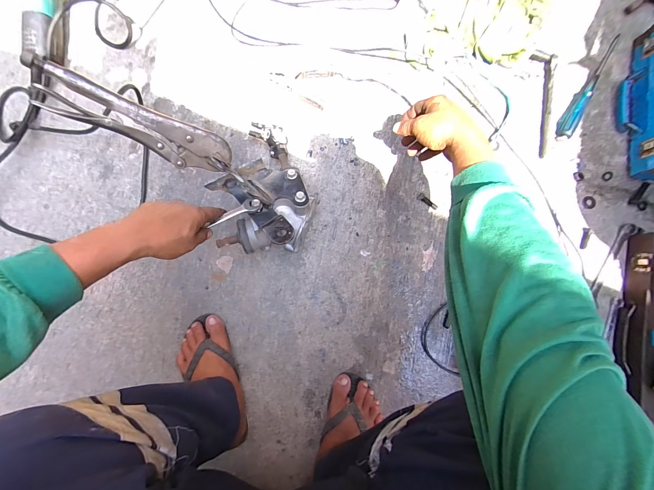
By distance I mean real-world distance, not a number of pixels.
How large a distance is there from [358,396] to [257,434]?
215mm

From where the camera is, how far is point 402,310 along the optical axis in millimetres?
591

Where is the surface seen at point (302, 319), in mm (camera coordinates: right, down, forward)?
(-51, 152, 584)

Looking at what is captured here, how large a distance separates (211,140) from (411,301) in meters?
0.469

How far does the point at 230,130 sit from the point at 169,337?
453 millimetres

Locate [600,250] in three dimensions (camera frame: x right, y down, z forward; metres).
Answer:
(0.583, 0.011, 0.611)

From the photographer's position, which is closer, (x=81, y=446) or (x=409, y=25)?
(x=81, y=446)

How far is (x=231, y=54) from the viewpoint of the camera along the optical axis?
64.9 cm

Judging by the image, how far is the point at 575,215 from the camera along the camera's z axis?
24.36 inches

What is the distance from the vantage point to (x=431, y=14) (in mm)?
651

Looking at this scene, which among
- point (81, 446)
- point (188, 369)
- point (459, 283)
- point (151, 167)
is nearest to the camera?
point (81, 446)

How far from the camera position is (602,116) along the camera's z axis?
2.093ft

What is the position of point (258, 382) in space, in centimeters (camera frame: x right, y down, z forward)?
(-13.5, 27.4, 56.9)

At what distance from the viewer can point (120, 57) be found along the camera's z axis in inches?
25.76

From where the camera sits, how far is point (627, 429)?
160 mm

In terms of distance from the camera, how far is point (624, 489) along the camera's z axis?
0.144m

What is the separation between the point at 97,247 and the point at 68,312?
0.421m

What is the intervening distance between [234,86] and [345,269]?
47.3 cm

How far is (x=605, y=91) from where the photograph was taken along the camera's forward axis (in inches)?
25.46

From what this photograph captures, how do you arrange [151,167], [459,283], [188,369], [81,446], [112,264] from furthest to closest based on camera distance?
[151,167]
[188,369]
[112,264]
[459,283]
[81,446]

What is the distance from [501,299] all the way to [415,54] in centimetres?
63.0

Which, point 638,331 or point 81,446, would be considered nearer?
point 81,446
